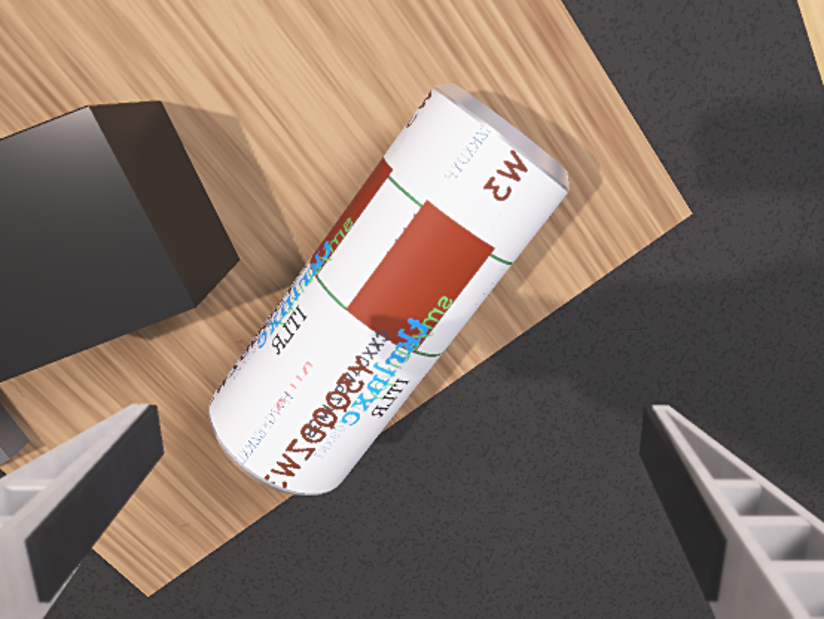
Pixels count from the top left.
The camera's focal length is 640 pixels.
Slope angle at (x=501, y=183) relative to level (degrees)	7
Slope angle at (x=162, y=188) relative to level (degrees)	90
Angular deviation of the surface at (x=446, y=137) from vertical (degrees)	52
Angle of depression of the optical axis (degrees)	70
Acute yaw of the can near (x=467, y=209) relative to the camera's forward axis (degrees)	37
